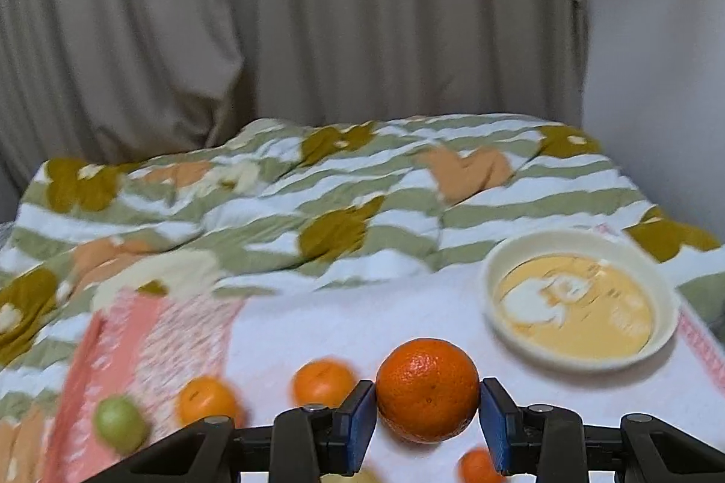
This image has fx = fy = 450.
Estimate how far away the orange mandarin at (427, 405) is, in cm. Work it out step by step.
Actual size: about 3.6 cm
Opposite edges: (427, 338), (427, 444)
Size in pixels = 444 - 338 = 106 px
Distance = focal length * actual size / size in pixels = 450 * 3.6 / 106 = 15.3 cm
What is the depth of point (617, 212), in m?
0.890
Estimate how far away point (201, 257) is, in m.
0.781
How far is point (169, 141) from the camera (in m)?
1.215
